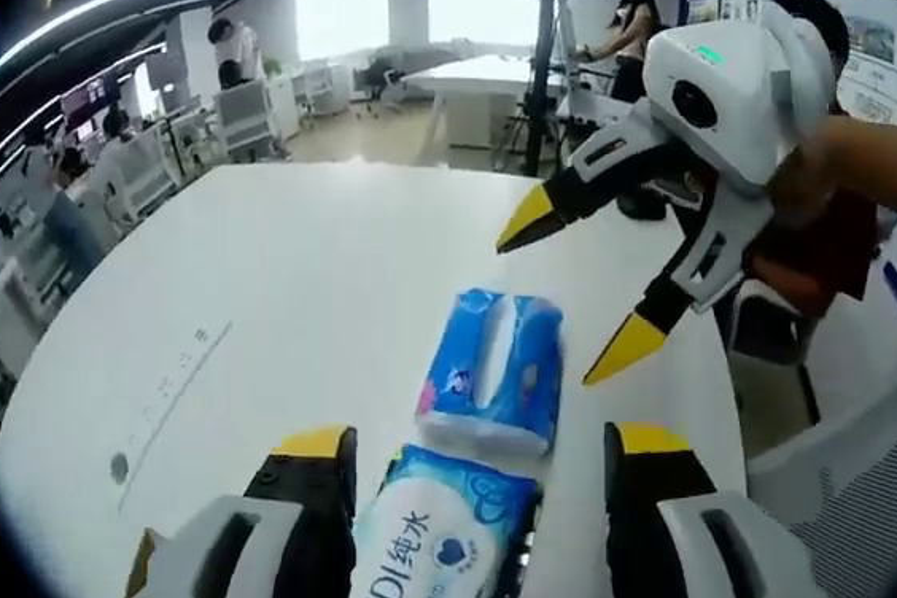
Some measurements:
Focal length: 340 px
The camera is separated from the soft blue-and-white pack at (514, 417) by 21.0 centimetres.
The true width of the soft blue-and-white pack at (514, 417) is 10.2 centimetres.
